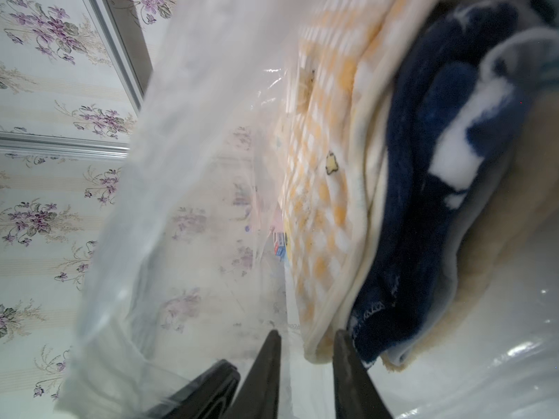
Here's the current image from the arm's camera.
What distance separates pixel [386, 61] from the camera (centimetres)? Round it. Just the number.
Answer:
10
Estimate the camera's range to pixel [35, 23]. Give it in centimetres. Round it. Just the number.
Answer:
49
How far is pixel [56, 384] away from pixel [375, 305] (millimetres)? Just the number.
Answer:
782
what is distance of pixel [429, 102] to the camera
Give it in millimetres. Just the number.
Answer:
89
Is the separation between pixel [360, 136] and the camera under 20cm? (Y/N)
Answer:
Y
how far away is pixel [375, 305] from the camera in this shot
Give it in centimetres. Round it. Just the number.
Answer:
15
